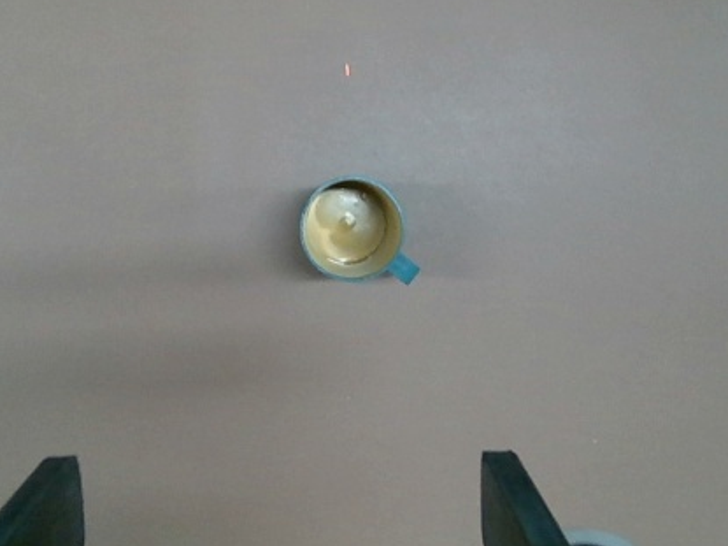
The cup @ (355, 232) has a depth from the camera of 24.2 inches.
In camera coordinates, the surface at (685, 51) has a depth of 24.2 inches.
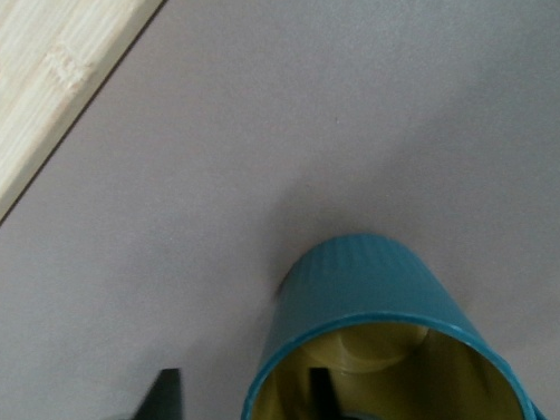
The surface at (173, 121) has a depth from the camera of 7.9 inches.
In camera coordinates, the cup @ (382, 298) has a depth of 4.8 inches.
